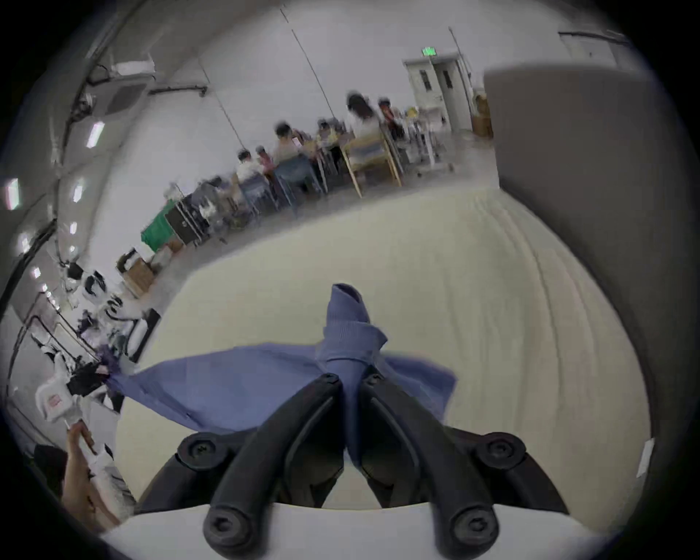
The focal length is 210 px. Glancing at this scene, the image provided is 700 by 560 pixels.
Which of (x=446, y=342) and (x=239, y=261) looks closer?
(x=446, y=342)

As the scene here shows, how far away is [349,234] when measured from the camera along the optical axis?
788 millimetres

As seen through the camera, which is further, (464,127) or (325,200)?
(464,127)

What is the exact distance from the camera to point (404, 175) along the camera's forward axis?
2.544 metres

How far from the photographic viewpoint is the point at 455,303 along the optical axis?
1.337 ft

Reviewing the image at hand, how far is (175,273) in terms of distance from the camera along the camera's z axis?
372.2 centimetres

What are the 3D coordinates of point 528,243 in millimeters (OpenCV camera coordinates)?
(491, -102, 426)

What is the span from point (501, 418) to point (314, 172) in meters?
2.976

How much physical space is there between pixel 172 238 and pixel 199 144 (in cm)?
333.8

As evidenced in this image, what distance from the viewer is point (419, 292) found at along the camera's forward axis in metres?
0.467

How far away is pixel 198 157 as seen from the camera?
449.9cm

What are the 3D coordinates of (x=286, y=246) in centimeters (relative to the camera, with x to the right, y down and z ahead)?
(-29.3, -15.7, 92.1)

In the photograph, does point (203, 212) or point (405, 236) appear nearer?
point (405, 236)

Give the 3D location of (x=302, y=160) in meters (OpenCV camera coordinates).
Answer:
(-0.614, -1.542, 2.356)

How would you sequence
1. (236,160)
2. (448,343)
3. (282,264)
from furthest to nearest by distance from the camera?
(236,160) > (282,264) > (448,343)

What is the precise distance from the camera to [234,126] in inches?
158.97

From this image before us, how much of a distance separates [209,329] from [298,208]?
267.7cm

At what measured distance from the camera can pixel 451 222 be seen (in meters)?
0.614

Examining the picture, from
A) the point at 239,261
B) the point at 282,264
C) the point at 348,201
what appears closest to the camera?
the point at 282,264

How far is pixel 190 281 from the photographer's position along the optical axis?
117.9 cm

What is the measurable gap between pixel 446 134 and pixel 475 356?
238.13 inches

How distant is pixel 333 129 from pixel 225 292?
11.223 ft

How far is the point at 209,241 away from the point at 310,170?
3.321m
